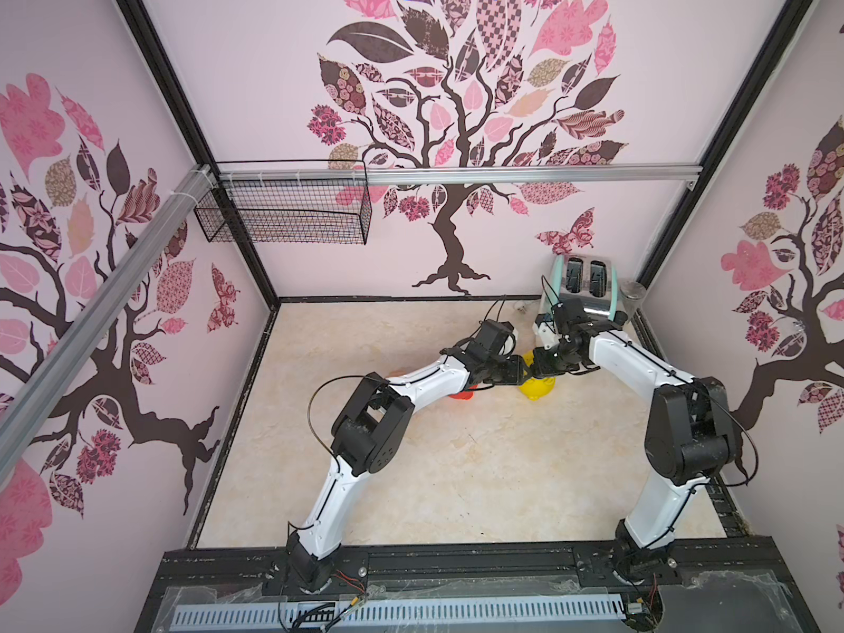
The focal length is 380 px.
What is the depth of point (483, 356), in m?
0.778
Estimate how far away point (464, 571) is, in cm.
76.1
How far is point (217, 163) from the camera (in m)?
0.913
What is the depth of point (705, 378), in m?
0.524
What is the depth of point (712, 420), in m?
0.507
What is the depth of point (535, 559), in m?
0.782
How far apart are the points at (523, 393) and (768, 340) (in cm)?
52.6
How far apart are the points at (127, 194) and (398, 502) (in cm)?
79.5
